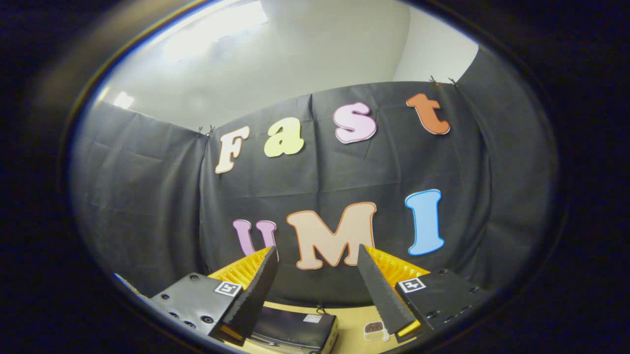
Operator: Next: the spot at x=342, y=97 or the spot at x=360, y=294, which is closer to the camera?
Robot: Looks like the spot at x=360, y=294.
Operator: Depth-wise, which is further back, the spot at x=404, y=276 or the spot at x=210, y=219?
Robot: Looks like the spot at x=210, y=219.
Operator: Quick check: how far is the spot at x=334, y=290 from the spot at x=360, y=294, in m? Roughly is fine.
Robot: Straight line: 0.12 m.
